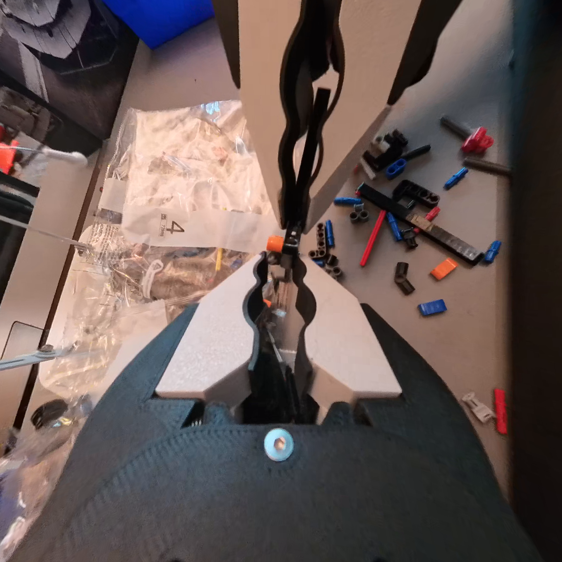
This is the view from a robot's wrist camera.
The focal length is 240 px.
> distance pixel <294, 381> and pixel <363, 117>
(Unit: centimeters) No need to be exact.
17
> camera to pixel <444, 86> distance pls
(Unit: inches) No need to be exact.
8
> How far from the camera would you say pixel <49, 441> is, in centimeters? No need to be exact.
25
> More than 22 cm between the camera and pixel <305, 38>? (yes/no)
No
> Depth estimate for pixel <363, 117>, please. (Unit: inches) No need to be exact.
4
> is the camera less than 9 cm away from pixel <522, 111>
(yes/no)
No
